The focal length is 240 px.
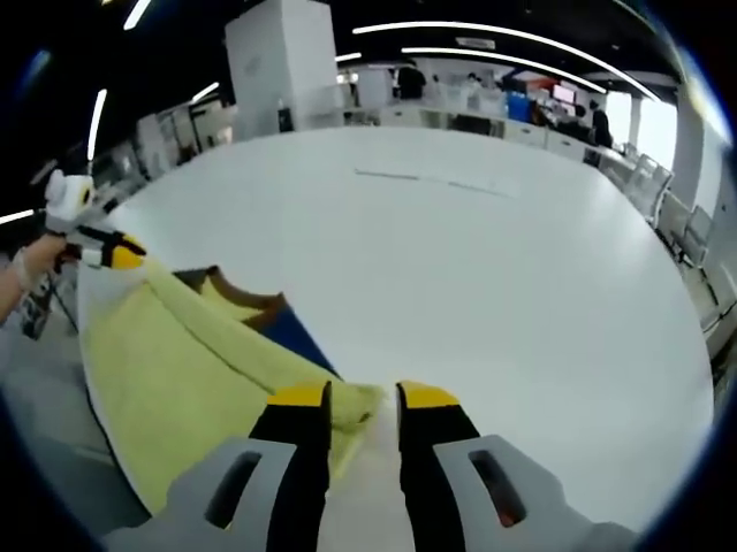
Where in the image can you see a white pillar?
(282, 68)

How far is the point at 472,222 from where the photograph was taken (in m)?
0.286

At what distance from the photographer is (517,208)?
1.014ft

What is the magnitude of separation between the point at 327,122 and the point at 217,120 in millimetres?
3434

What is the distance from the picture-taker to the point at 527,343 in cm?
15.6

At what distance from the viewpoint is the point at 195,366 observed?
6.27 inches

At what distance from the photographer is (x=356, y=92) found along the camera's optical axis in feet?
6.590

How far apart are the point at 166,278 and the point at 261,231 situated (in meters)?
0.150

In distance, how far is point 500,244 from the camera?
9.80 inches

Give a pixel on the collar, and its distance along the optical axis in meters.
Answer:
[247,301], 0.216 meters

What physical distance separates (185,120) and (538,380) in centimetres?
664.6

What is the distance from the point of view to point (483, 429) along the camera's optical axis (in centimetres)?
11.7

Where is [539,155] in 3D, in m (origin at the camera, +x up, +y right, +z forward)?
(0.394, 0.571, 0.576)

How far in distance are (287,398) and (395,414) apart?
0.081 m

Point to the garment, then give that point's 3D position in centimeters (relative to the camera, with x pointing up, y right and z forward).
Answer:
(185, 368), at (-8.0, -15.4, 15.8)

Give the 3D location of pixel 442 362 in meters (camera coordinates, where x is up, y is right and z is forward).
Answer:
(-0.061, 0.054, 0.157)

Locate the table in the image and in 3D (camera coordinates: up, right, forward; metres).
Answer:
(495, 288), at (-0.011, 0.120, 0.202)

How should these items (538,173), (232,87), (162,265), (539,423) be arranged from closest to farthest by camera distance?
(539,423) → (162,265) → (538,173) → (232,87)

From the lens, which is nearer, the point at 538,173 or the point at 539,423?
the point at 539,423

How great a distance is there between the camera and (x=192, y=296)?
209 millimetres

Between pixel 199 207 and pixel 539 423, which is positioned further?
pixel 199 207
